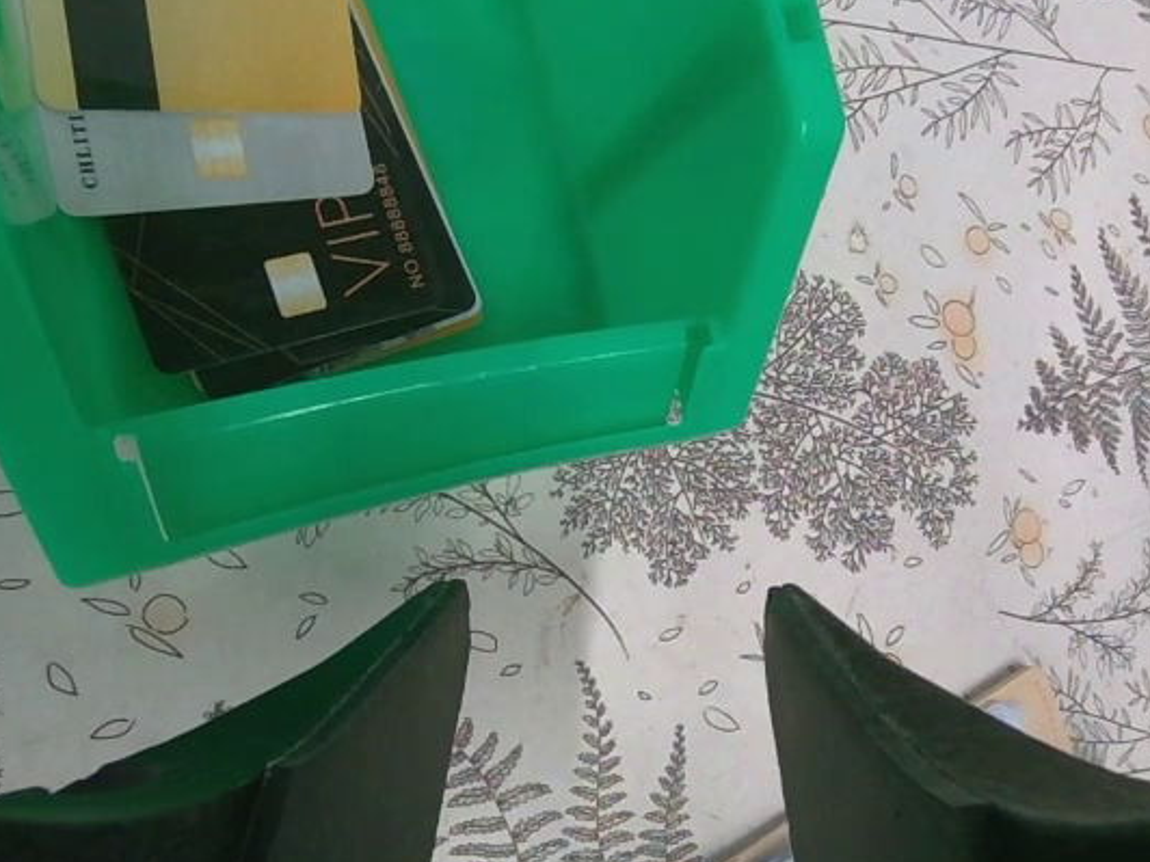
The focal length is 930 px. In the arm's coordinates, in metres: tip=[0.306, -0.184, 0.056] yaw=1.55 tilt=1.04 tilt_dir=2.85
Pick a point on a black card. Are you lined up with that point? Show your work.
Black card: pixel (253, 279)
Spot straight below the gripper: (521, 598)
Offset right in the picture ≈ -0.055 m
Offset up in the picture ≈ 0.058 m
Picture right, in the arm's axes = (cos(yaw), sin(yaw)) = (cos(1.55), sin(1.55)) = (0.021, 1.000)
Picture up, in the arm's axes = (-sin(yaw), cos(yaw)) = (-1.000, 0.021)
Move = offset right · picture right + offset up · picture up = -0.055 · (0.021, 1.000) + 0.058 · (-1.000, 0.021) = (-0.059, -0.054) m
New position = tip + move = (0.306, -0.184) + (-0.059, -0.054) = (0.247, -0.238) m
Distance to move = √((-0.059)² + (-0.054)²) = 0.080 m
Lined up (within 0.02 m)? 0.080 ≥ 0.02, so no
